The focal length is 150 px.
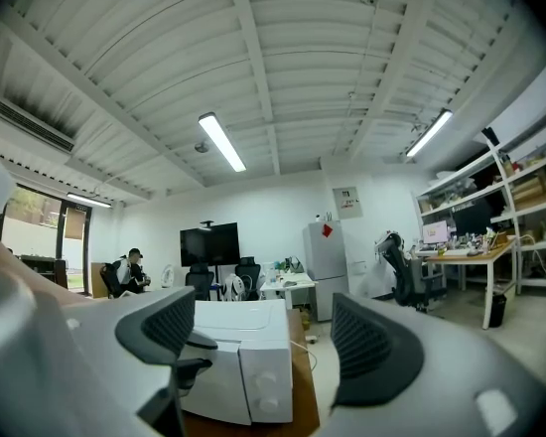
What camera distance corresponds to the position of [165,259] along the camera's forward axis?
2.77 meters

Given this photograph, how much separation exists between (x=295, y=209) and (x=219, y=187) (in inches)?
64.67

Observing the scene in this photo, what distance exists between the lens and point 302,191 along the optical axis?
2.92m

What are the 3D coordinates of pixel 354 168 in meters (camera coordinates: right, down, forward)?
(1.670, -1.001, 2.777)

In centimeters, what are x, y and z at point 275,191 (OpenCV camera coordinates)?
(5.2, -54.4, 295.4)

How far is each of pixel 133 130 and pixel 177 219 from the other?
2047 mm

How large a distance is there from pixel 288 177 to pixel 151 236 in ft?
11.17

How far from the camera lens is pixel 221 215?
2.91 meters

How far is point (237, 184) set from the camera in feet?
9.93

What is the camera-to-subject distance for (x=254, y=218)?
2863 mm

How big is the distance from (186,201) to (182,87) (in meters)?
2.34

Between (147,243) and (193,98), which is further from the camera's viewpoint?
(147,243)

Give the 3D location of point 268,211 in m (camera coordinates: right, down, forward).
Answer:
(-0.085, -0.144, 2.879)

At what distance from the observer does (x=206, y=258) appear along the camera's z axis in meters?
2.58

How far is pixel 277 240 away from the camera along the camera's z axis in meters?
2.75

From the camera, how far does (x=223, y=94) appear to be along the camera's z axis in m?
1.39

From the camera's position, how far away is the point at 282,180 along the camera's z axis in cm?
299.2

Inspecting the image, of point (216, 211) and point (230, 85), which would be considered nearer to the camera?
point (230, 85)

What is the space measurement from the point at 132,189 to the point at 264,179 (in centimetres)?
311.0

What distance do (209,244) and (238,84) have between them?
8.263ft
